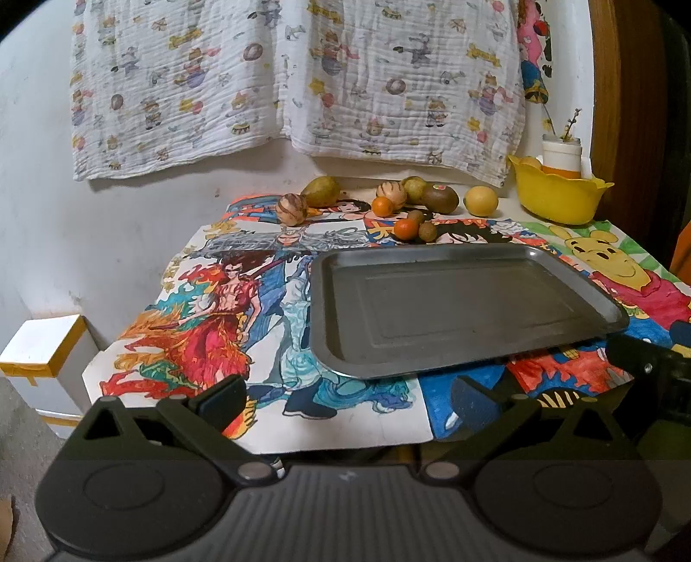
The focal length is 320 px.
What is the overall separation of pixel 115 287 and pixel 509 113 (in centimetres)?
101.1

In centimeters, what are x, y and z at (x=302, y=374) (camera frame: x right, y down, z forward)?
(-3.3, 5.3, 22.3)

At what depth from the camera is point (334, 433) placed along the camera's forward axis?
177 millimetres

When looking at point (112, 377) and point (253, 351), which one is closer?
point (112, 377)

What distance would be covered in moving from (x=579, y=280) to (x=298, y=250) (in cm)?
34.3

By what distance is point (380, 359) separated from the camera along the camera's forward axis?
0.231m

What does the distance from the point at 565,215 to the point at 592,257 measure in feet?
0.389

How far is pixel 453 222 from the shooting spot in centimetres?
48.4

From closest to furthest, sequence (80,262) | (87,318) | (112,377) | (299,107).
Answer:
(112,377) → (299,107) → (80,262) → (87,318)

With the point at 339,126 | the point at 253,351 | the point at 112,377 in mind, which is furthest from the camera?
the point at 339,126

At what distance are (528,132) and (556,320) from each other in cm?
50.8

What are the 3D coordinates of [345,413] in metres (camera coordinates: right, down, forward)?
(-0.002, 0.071, 0.191)

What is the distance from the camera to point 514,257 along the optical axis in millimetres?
375

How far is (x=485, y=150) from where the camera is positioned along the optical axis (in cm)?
54.0

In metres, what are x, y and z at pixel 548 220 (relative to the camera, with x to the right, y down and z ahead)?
(0.384, -0.152, 0.517)

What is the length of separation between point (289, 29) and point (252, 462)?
589 millimetres

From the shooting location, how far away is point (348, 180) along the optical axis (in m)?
0.589

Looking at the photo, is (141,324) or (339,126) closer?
(141,324)

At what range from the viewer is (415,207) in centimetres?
55.7

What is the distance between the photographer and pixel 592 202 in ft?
1.421

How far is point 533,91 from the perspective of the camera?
48.8 cm

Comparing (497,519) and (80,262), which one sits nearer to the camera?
(497,519)

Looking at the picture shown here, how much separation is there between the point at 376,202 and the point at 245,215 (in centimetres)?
22.0
